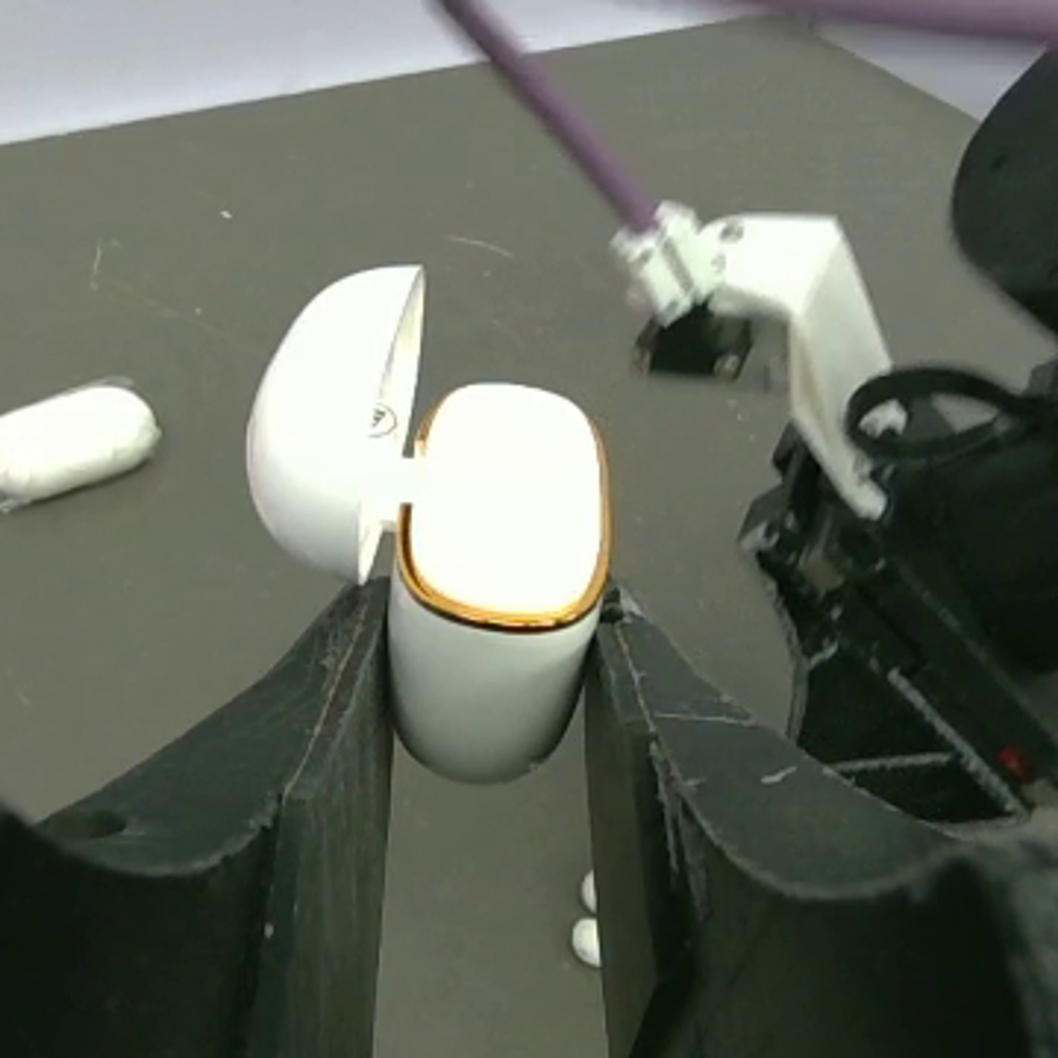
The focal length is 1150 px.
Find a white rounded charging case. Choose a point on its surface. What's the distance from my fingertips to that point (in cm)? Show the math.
Where the fingertips would meet: pixel (489, 608), depth ≈ 14.9 cm
White rounded charging case: pixel (498, 501), depth ≈ 12.6 cm
Forward = object depth − fingertip depth = 12.6 − 14.9 = -2.3 cm
Right of the fingertips ≈ 0.1 cm
Down from the fingertips ≈ -1.5 cm
Total distance = √(forward² + right² + down²) = √((-2.3)² + 0.1² + (-1.5)²) = 2.7 cm
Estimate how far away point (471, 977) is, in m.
0.323
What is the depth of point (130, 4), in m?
0.667
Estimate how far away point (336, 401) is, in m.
0.123
